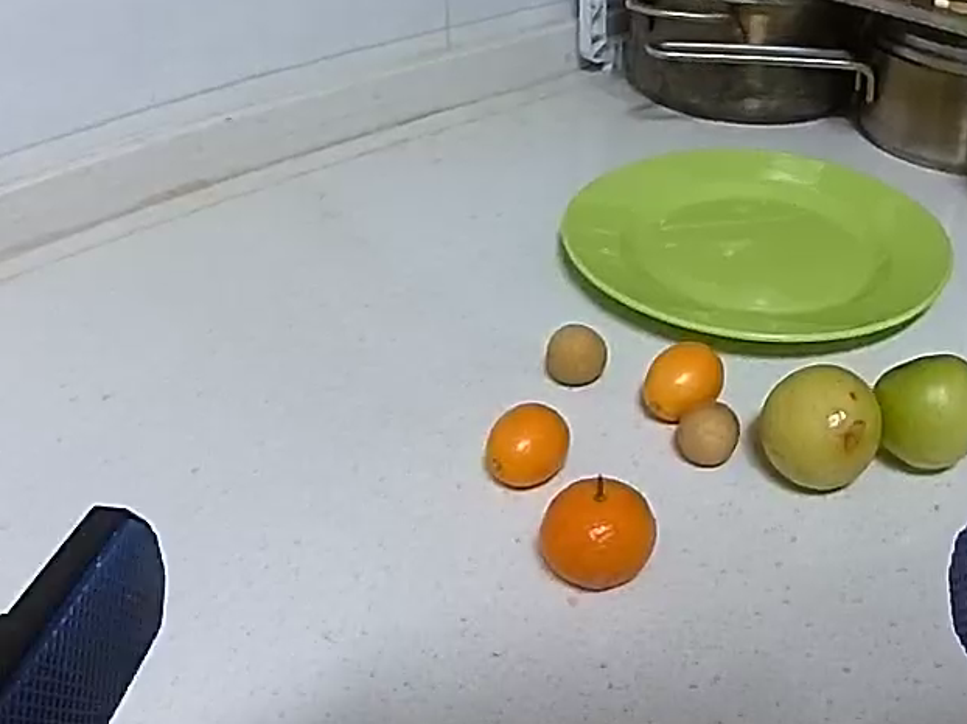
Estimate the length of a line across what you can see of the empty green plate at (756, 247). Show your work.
True span ~ 22.2 cm
Edge pixels: (558, 230), (951, 266)
Apparent span = sqrt((951 - 558)**2 + (266 - 230)**2) = 395 px
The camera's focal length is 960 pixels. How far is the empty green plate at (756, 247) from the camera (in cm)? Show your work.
Distance from the camera = focal length * true span / apparent span = 960 * 22.2 / 395 = 54.0 cm
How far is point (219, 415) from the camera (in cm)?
42.1
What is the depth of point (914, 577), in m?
0.330
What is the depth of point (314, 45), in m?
0.680
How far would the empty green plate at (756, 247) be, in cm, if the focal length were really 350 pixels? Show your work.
Distance from the camera = focal length * true span / apparent span = 350 * 22.2 / 395 = 19.7 cm
